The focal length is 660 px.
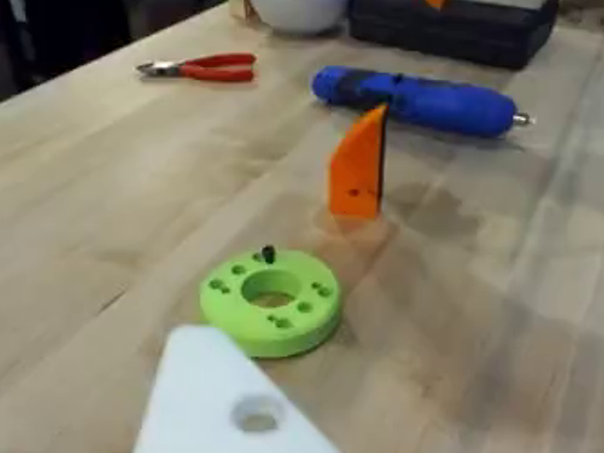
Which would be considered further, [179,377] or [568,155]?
[568,155]

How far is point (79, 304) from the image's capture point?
1.445 ft

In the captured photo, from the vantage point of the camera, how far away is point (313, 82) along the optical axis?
2.262ft

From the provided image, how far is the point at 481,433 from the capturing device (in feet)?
1.135

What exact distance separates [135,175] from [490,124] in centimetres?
32.3

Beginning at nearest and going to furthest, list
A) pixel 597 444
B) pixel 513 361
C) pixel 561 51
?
pixel 597 444 → pixel 513 361 → pixel 561 51

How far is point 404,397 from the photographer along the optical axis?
14.48 inches

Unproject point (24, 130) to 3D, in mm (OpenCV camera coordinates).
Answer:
(-266, -92, 660)

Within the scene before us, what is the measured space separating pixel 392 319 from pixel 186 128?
0.331 metres

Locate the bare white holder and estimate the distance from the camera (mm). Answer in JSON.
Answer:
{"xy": [226, 448], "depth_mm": 126}

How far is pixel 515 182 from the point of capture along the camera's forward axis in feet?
1.853

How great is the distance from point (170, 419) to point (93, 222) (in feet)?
1.355

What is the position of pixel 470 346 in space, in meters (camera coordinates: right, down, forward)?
(0.104, 0.074, 0.400)

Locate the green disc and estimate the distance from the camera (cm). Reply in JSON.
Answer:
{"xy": [270, 299], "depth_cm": 43.4}

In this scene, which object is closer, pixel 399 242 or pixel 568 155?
pixel 399 242

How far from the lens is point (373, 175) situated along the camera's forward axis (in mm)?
500

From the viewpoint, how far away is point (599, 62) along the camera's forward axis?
801 millimetres

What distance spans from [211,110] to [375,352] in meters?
0.378

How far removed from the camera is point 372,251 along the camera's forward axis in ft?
1.589
